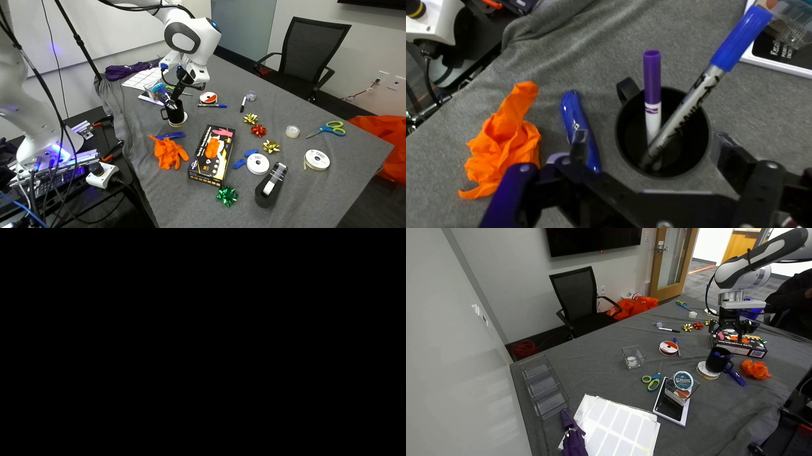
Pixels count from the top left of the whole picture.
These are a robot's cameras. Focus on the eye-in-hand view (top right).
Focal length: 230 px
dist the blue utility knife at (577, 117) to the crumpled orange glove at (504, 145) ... 10.1 centimeters
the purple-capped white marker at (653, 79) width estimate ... 1.4 centimeters
